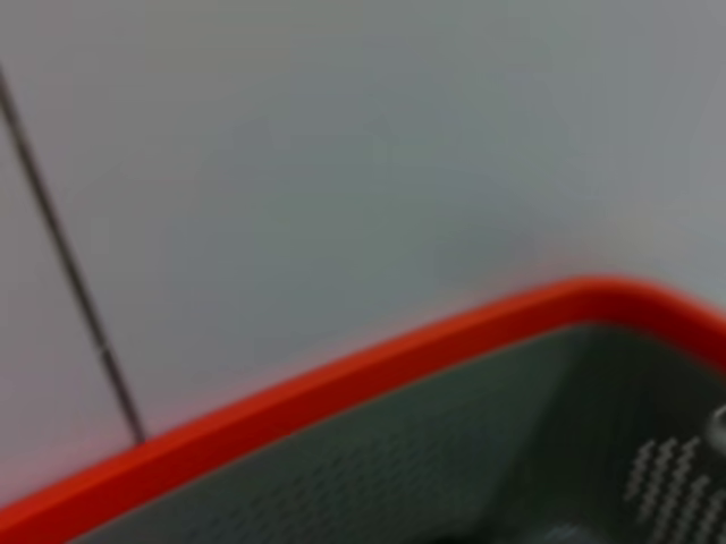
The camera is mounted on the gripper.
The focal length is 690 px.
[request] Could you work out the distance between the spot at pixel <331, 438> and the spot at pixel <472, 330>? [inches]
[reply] Approximately 3.1 inches.
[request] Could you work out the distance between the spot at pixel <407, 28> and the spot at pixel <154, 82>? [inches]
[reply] Approximately 3.4 inches.
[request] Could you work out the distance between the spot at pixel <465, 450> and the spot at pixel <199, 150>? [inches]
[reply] Approximately 8.3 inches.
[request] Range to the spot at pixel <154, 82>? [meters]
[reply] Approximately 0.204 meters.
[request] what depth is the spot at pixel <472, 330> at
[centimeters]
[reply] Approximately 30.6 centimeters.
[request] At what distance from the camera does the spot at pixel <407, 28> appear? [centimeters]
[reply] Approximately 23.3 centimeters.
